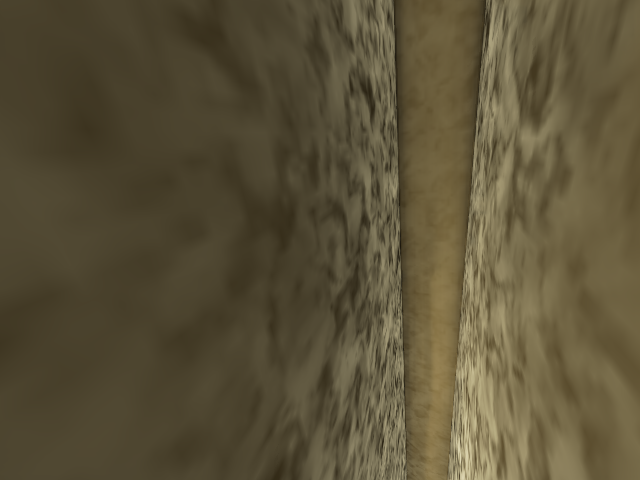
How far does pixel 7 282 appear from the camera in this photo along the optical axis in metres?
0.04

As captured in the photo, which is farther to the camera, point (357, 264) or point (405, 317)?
point (405, 317)

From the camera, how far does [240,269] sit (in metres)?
0.09

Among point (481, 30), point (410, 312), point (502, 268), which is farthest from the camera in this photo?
point (410, 312)

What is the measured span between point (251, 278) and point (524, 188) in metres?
0.18

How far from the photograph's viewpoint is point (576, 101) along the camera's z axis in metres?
0.10

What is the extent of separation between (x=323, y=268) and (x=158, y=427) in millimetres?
111

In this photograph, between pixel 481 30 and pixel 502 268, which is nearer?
pixel 502 268

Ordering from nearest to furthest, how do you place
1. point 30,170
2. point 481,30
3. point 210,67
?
point 30,170 < point 210,67 < point 481,30

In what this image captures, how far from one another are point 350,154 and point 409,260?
0.36m

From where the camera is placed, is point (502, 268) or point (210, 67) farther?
point (502, 268)

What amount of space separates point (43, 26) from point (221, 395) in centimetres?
10.9

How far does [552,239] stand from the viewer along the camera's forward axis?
0.11 meters

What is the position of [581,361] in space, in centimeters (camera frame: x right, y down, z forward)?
(10.0, 4.6, 8.7)

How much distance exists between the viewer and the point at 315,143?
14.4cm

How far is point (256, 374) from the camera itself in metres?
0.10

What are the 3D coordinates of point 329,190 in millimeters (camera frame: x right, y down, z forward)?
(7, -36, 164)

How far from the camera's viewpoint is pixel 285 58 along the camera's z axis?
11.4cm

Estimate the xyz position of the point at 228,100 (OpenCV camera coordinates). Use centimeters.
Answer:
(-3.4, -5.1, 8.4)

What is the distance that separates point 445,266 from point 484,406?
0.27 metres

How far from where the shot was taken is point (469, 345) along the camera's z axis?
0.36 metres

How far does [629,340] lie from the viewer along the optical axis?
66 mm

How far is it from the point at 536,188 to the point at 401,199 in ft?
1.08
